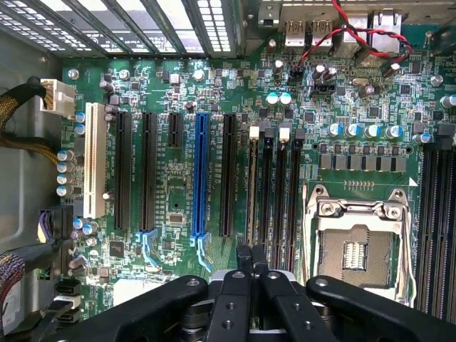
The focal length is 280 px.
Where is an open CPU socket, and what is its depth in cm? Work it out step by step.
Location: (355, 246)
Edges: (303, 242), (410, 247)
Size in pixels = sqrt((410 - 303)**2 + (247 - 242)**2) = 107 px
Physical size ~ 7.5 cm
Distance from the camera = focal length * physical size / size in pixels = 280 * 7.5 / 107 = 19.6 cm
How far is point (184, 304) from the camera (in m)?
0.095
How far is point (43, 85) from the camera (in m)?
0.194
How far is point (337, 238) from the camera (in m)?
0.204
